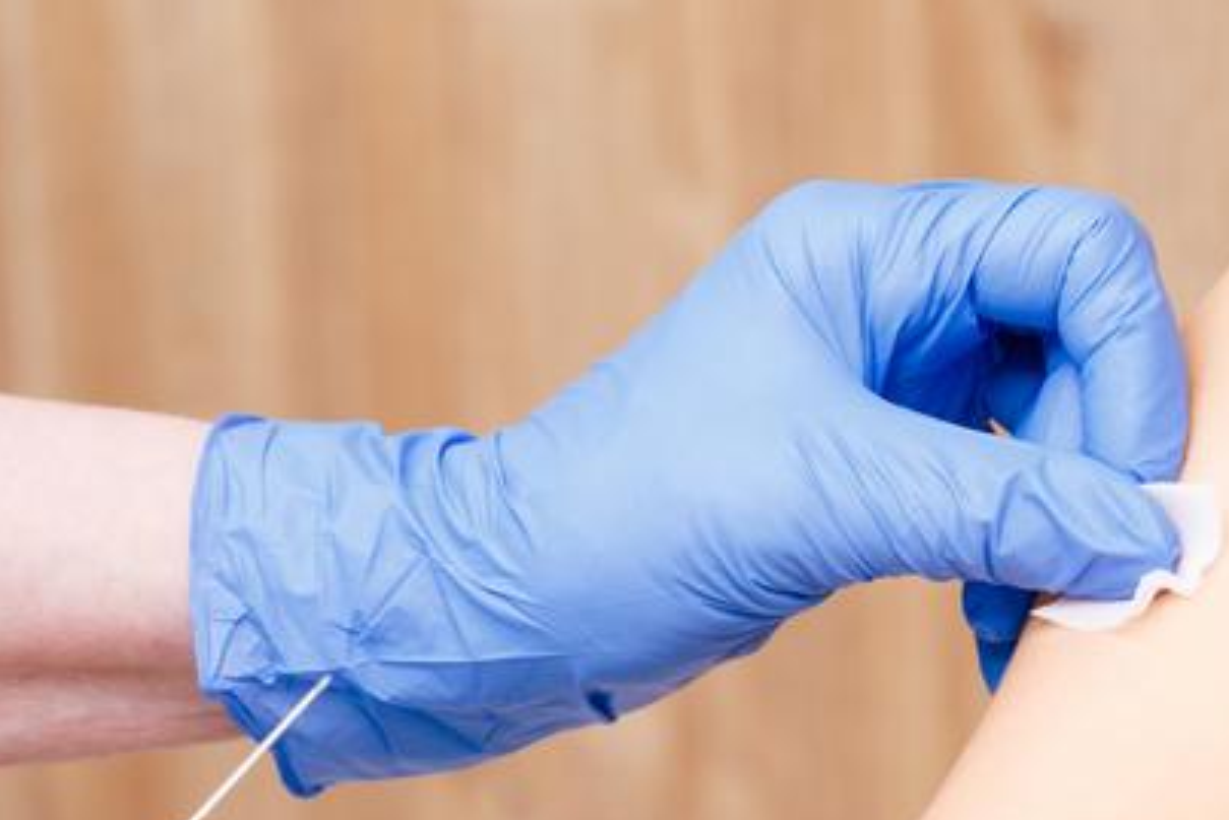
Estimate, in the real 3D scene, the distance from the blue latex glove @ (x=705, y=486) to the white cotton pad @ (x=1178, y=580). [millimeters] A rough figure will do. Just the number.

109

What is the distance between the camera and the blue latex glove @ (x=705, y=486)? [millimeters] A rough figure will do. Just the number.

673

